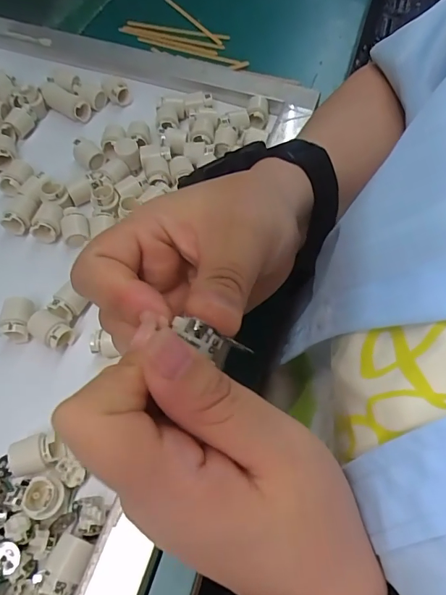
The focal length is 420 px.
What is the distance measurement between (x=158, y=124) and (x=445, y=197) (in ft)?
0.923

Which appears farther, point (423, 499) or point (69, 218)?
point (69, 218)

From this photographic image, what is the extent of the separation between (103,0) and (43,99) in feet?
0.675

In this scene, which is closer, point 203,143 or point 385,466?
point 385,466

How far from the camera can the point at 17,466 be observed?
0.242 m

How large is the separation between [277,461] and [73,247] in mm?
256

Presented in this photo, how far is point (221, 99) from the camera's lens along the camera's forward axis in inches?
16.17

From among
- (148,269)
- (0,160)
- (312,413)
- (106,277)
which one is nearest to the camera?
(106,277)

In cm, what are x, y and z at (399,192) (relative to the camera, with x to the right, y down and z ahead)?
(7.8, -4.6, 18.7)

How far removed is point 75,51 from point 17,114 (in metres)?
0.101

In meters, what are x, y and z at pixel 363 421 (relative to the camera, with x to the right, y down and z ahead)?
(0.054, 0.048, 0.161)

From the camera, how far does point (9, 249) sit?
0.328m

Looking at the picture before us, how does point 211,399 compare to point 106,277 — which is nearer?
point 211,399

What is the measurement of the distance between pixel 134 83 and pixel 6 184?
17.4 cm

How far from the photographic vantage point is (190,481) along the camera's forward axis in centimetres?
11.7

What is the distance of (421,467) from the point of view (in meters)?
0.133

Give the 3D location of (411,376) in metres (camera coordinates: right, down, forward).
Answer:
(0.069, 0.029, 0.153)

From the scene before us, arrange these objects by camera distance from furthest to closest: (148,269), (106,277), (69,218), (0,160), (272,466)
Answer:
(0,160), (69,218), (148,269), (106,277), (272,466)

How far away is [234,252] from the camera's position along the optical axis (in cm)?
16.2

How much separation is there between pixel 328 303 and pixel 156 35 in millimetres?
427

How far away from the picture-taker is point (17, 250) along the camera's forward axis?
32.8cm

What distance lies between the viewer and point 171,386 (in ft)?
0.407

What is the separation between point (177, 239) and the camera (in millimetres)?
177
